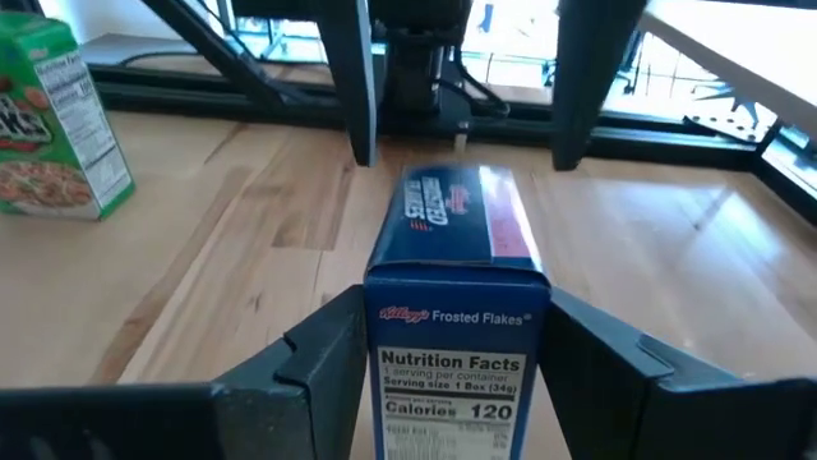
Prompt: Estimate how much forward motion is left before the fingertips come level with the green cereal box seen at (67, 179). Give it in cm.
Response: Approximately 16.5 cm.

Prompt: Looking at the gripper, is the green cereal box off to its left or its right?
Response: From what I can see, left.

